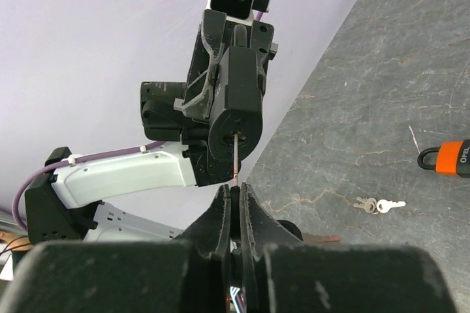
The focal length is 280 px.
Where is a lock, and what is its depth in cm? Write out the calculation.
Pixel: (461, 154)
Edges: (451, 141), (451, 175)
Apparent size = 175 - 141 = 34 px
True size ~ 4.3 cm
Depth = focal length * true size / apparent size = 280 * 4.3 / 34 = 35.4 cm
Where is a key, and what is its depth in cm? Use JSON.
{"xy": [386, 205], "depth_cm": 41.5}
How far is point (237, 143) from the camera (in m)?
0.162
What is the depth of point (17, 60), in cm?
59.1
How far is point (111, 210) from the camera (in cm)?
44.2
